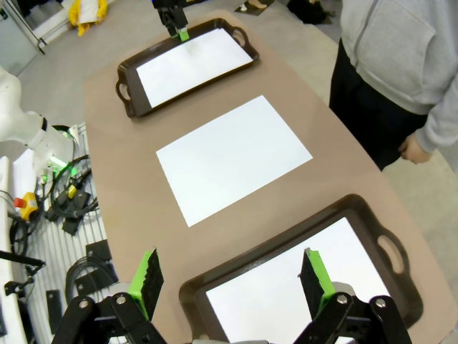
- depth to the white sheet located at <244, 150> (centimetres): 50
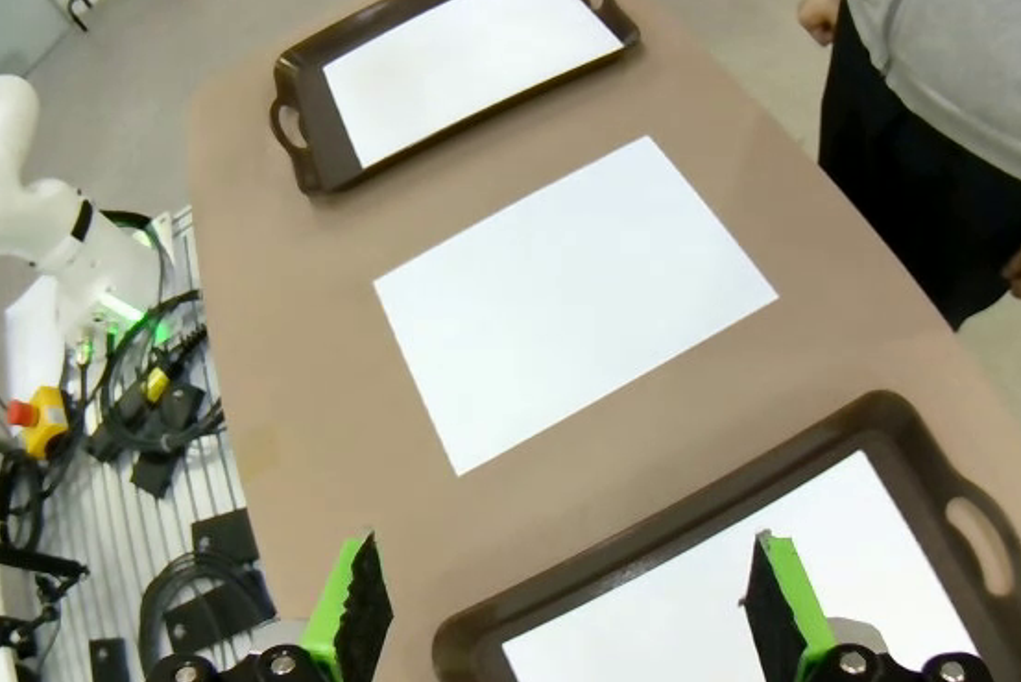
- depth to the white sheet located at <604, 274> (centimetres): 50
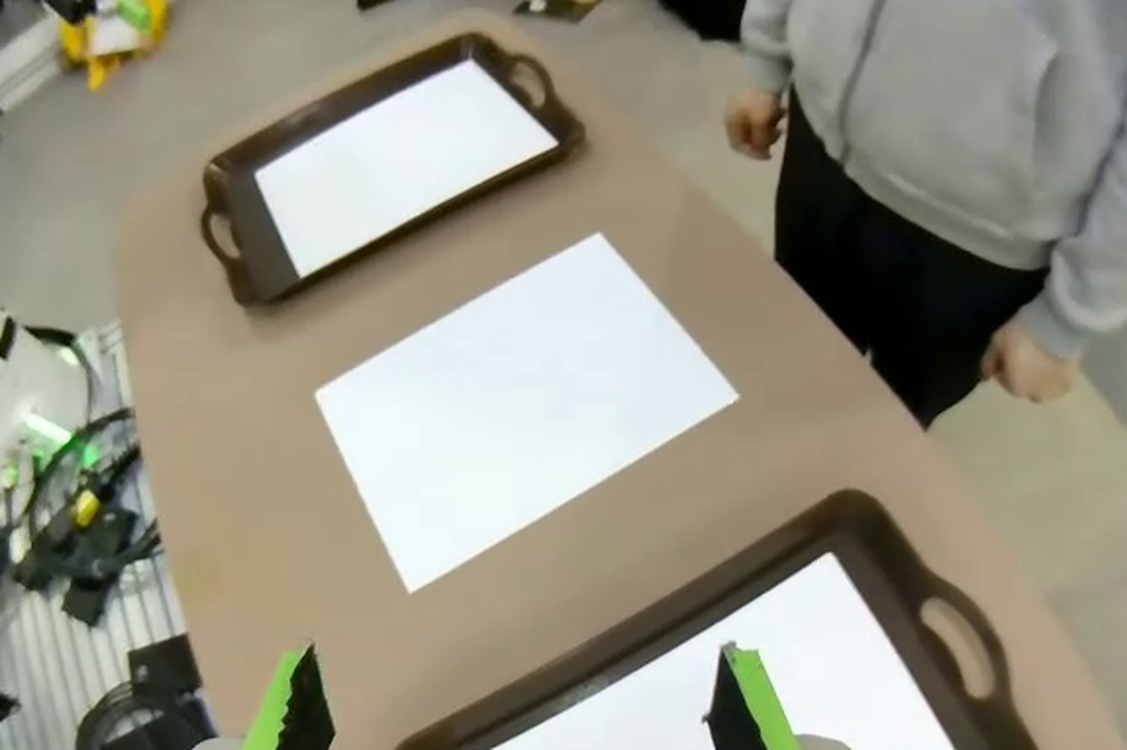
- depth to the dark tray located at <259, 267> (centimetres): 62
